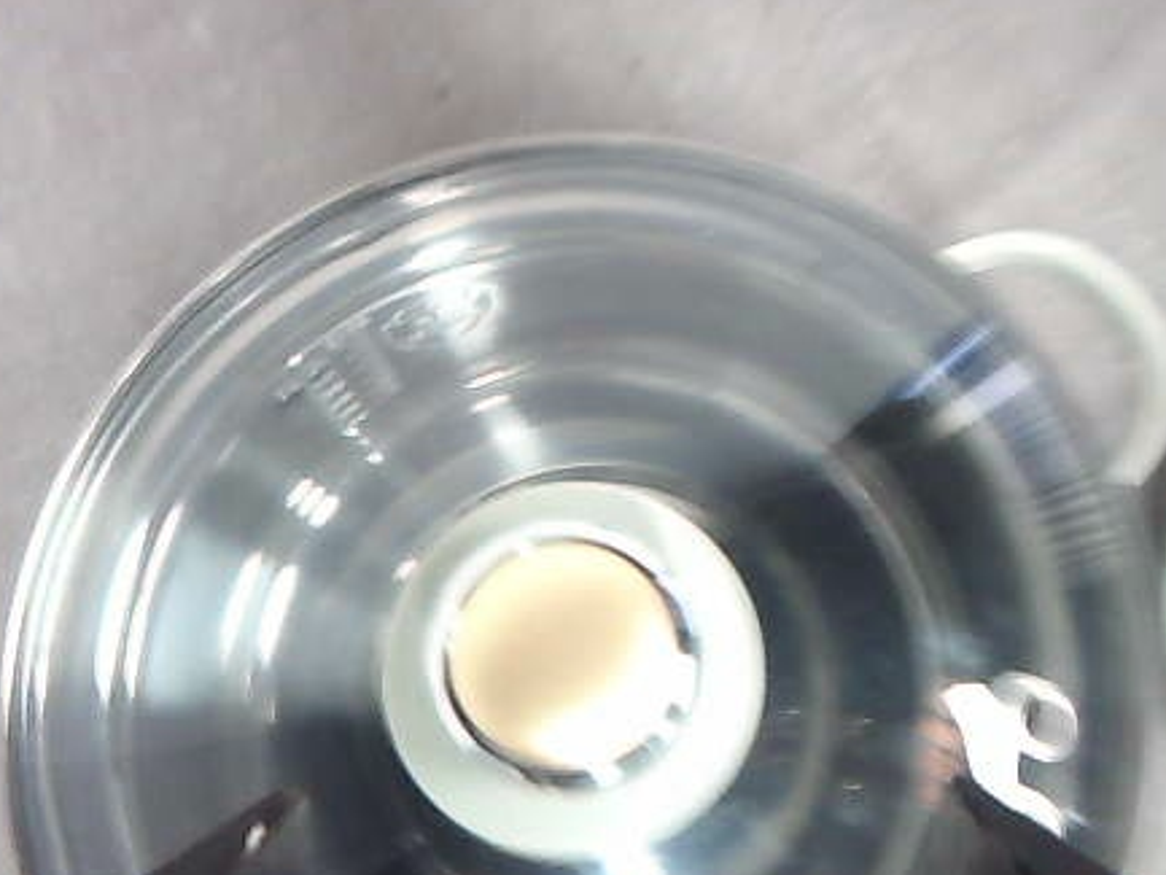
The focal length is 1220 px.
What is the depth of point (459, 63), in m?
0.443
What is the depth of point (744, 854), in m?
0.358
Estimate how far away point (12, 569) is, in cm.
41.1
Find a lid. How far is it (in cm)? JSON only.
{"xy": [561, 512], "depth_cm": 21.5}
